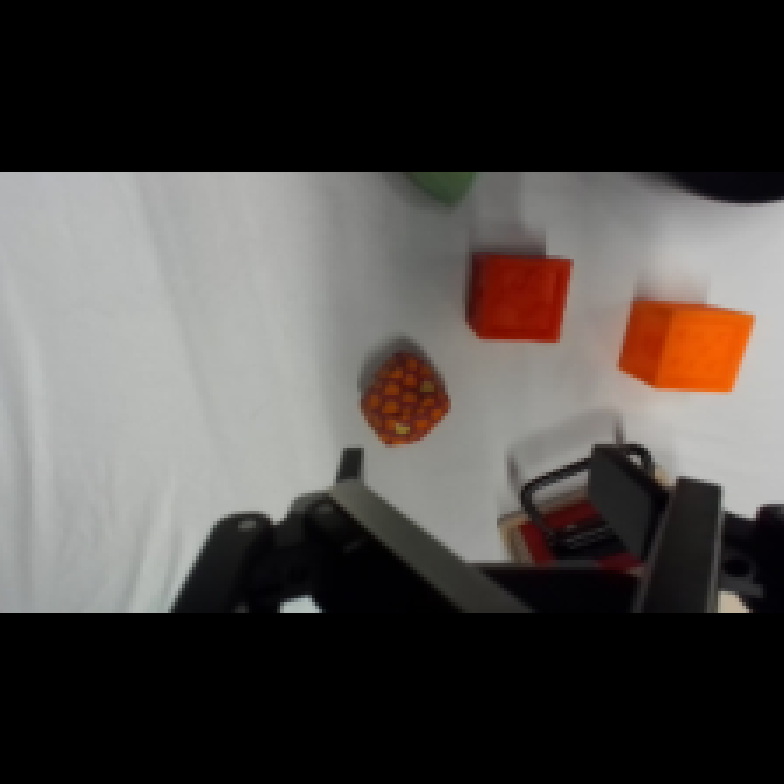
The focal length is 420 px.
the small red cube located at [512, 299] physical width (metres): 0.060
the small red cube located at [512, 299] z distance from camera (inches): 11.2
